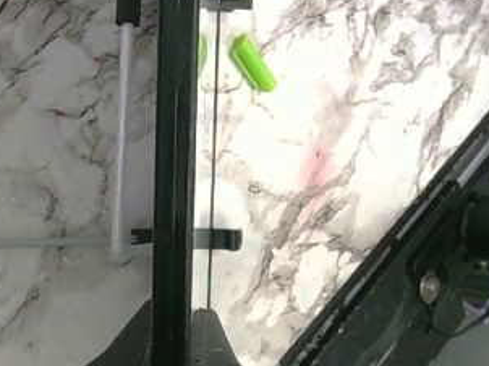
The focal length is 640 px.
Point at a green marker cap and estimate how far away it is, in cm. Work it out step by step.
Position in the image: (253, 60)
Edges: (234, 40), (271, 91)
Size in pixels = √((271 - 234)² + (91 - 40)²) = 63 px
True size ≈ 4.3 cm
Distance = focal length × true size / size in pixels = 640 × 4.3 / 63 = 43.7 cm
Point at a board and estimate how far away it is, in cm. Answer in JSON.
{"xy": [123, 140], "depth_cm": 36.4}
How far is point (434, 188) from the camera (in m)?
0.585
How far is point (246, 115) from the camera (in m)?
0.427
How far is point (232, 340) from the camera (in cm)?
44.2
